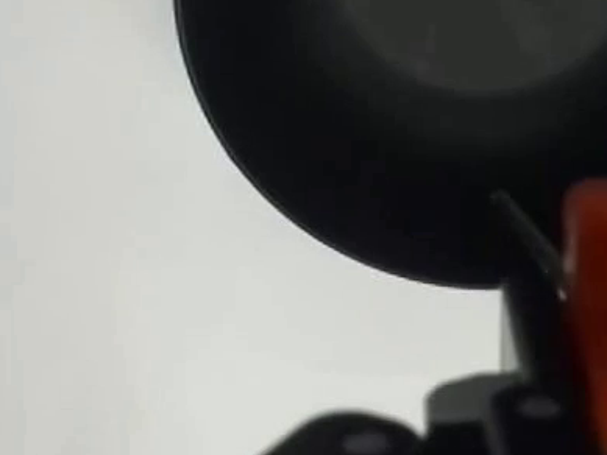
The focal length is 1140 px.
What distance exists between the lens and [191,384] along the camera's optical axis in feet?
1.393

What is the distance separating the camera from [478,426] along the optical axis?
0.424 ft

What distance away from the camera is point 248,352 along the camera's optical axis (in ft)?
1.365

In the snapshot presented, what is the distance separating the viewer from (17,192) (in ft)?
1.331

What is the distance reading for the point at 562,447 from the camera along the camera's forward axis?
115 mm

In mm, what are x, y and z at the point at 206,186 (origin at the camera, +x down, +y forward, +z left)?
(-13, 394, 31)

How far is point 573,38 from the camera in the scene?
34.2 cm

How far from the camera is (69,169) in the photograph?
399 mm

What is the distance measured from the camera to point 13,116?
395 millimetres

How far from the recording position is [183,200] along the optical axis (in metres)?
0.397

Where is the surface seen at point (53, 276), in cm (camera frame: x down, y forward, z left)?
(1.8, 41.6, 8.5)

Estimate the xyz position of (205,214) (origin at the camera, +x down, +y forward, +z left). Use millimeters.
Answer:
(-4, 398, 32)
